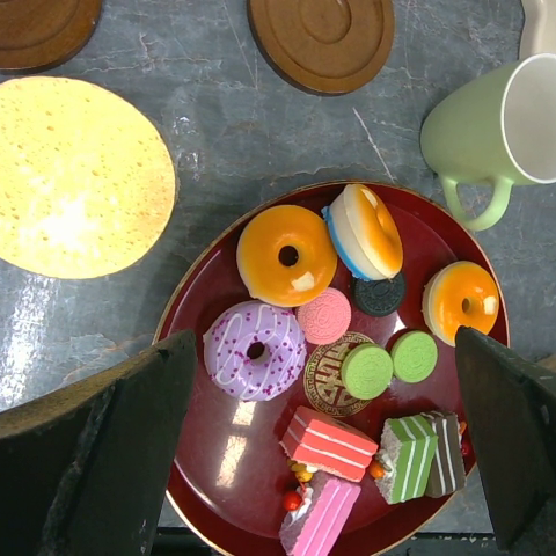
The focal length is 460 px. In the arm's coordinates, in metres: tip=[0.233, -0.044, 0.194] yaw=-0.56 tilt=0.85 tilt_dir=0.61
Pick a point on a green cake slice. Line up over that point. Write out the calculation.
Green cake slice: at (409, 439)
Spot straight below the gripper: (219, 284)
Offset right in the picture ≈ 0.136 m
Offset up in the picture ≈ -0.123 m
Picture right, in the arm's axes = (cos(yaw), sin(yaw)) = (cos(-0.56), sin(-0.56)) = (0.847, -0.531)
Picture up, in the arm's axes = (-sin(yaw), cos(yaw)) = (0.531, 0.847)
Move = offset right * picture right + offset up * picture up = 0.136 * (0.847, -0.531) + (-0.123) * (0.531, 0.847) = (0.050, -0.176) m
Goal = tip + move = (0.233, -0.044) + (0.050, -0.176) = (0.283, -0.220) m
Length of the move = sqrt(0.050^2 + (-0.176)^2) = 0.183 m
Lined up before moving (within 0.02 m)? 0.183 >= 0.02, so no
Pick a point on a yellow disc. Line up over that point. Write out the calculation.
Yellow disc: at (64, 180)
Spot straight below the gripper: (219, 284)
Offset right in the picture ≈ -0.088 m
Offset up in the picture ≈ 0.063 m
Picture right, in the arm's axes = (cos(yaw), sin(yaw)) = (cos(-0.56), sin(-0.56)) = (0.847, -0.531)
Picture up, in the arm's axes = (-sin(yaw), cos(yaw)) = (0.531, 0.847)
Move = offset right * picture right + offset up * picture up = -0.088 * (0.847, -0.531) + 0.063 * (0.531, 0.847) = (-0.041, 0.100) m
Goal = tip + move = (0.233, -0.044) + (-0.041, 0.100) = (0.192, 0.056) m
Length of the move = sqrt((-0.041)^2 + 0.100^2) = 0.108 m
Lined up before moving (within 0.02 m)? 0.108 >= 0.02, so no
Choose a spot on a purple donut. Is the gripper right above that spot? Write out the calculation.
Purple donut: at (255, 342)
Spot straight below the gripper: (219, 284)
Offset right in the picture ≈ 0.022 m
Offset up in the picture ≈ -0.041 m
Picture right, in the arm's axes = (cos(yaw), sin(yaw)) = (cos(-0.56), sin(-0.56)) = (0.847, -0.531)
Picture up, in the arm's axes = (-sin(yaw), cos(yaw)) = (0.531, 0.847)
Move = offset right * picture right + offset up * picture up = 0.022 * (0.847, -0.531) + (-0.041) * (0.531, 0.847) = (-0.003, -0.046) m
Goal = tip + move = (0.233, -0.044) + (-0.003, -0.046) = (0.230, -0.090) m
Length of the move = sqrt((-0.003)^2 + (-0.046)^2) = 0.046 m
Lined up (within 0.02 m)? 0.046 >= 0.02, so no
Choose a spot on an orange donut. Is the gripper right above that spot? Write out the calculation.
Orange donut: at (285, 255)
Spot straight below the gripper: (219, 284)
Offset right in the picture ≈ 0.041 m
Offset up in the picture ≈ 0.020 m
Picture right, in the arm's axes = (cos(yaw), sin(yaw)) = (cos(-0.56), sin(-0.56)) = (0.847, -0.531)
Picture up, in the arm's axes = (-sin(yaw), cos(yaw)) = (0.531, 0.847)
Move = offset right * picture right + offset up * picture up = 0.041 * (0.847, -0.531) + 0.020 * (0.531, 0.847) = (0.045, -0.005) m
Goal = tip + move = (0.233, -0.044) + (0.045, -0.005) = (0.278, -0.049) m
Length of the move = sqrt(0.045^2 + (-0.005)^2) = 0.045 m
Lined up (within 0.02 m)? 0.045 >= 0.02, so no
